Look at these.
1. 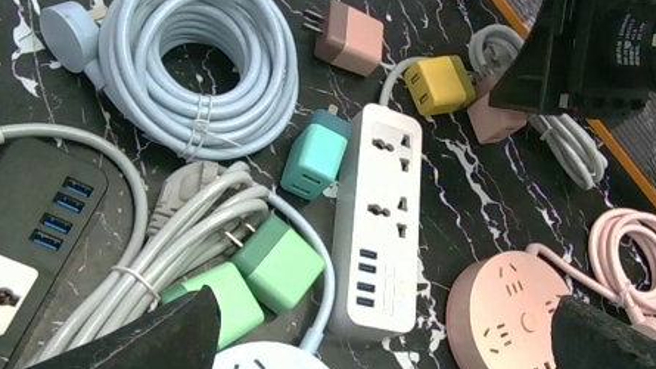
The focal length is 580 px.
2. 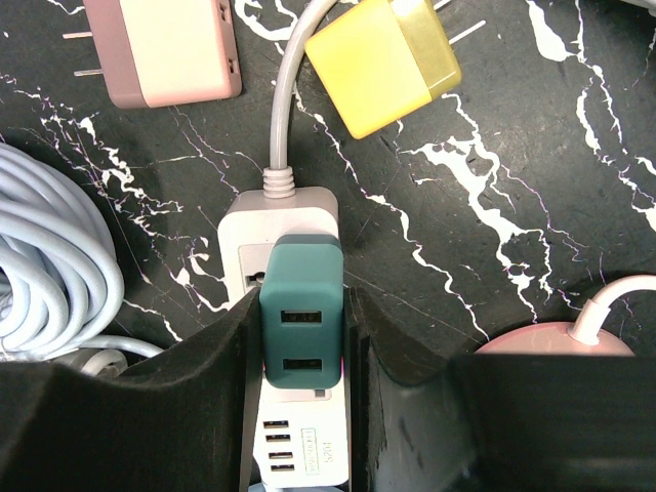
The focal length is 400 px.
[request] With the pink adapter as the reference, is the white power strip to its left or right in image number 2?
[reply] right
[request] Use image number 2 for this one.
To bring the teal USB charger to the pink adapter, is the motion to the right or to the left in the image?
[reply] left
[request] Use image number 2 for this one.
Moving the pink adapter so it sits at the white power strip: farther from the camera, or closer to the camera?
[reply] farther
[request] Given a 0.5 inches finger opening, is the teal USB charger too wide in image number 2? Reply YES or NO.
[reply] YES
